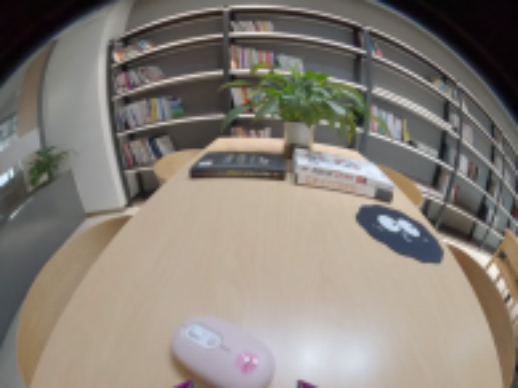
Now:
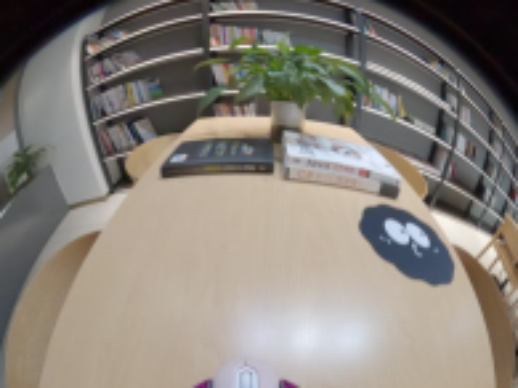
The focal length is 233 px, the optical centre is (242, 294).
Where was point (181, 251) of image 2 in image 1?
[209, 225]
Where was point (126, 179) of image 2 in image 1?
[143, 193]
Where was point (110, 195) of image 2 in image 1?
[128, 207]
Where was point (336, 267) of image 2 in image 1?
[335, 241]
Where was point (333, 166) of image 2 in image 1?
[335, 173]
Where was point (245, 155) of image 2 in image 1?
[262, 164]
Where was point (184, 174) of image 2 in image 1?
[209, 176]
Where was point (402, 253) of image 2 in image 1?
[393, 238]
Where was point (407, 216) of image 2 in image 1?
[399, 214]
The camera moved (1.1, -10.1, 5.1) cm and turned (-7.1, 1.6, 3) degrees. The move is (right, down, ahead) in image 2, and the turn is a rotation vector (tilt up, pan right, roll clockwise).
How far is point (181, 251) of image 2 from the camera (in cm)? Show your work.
In image 1: (209, 225)
Lens distortion: small
Without the rotation = (209, 225) rotated by (7.1, -1.6, -3) degrees = (196, 194)
Shift in y = 194 - 251 = -57 px
Pixels from centre = 194 - 294 = -100 px
Depth = (focal length * move down - pixels from centre * move ahead) / shift = (233 * (-10.1) - (-100) * 5.1) / (-57) = (-2353.3 - (-510)) / (-57) = -1843.3 / (-57) = 32.3 cm
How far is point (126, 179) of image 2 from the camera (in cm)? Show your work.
In image 1: (143, 193)
Lens distortion: too large to triangulate
Estimated depth: about 207.9 cm
